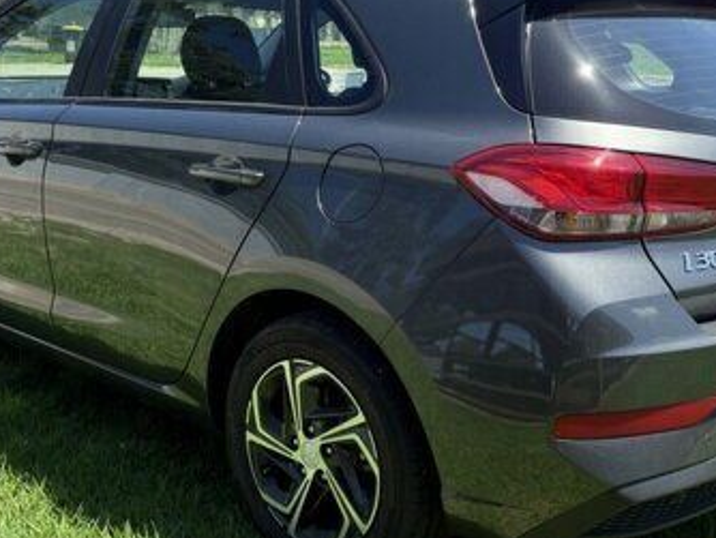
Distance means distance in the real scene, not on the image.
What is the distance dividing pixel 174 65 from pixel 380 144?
3.40 ft

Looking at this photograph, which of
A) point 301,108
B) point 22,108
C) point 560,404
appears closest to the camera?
point 560,404

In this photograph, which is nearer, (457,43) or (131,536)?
(457,43)

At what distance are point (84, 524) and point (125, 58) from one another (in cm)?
152

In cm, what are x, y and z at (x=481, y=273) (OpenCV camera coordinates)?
(27, 1, 224)

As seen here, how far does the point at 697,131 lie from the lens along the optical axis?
7.76 feet

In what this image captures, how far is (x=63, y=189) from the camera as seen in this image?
11.2 feet

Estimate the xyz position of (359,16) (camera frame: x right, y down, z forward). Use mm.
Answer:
(3, -669, 2691)

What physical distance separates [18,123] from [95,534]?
5.10 ft

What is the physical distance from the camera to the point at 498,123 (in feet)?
7.63

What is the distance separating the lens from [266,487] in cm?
291

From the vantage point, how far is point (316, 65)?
2793 mm

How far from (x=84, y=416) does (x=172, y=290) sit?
109 centimetres

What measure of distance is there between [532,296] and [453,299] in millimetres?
192

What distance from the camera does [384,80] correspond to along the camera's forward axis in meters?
2.57

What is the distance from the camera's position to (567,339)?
2153mm

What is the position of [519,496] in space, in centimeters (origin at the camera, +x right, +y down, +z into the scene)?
(37, 52, 231)

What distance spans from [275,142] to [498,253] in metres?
0.79

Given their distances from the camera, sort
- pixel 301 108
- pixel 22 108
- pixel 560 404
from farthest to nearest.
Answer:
pixel 22 108 > pixel 301 108 > pixel 560 404

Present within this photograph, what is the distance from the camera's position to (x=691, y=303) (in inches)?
90.0

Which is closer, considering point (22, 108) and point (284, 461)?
point (284, 461)

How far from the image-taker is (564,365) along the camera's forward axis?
216 cm
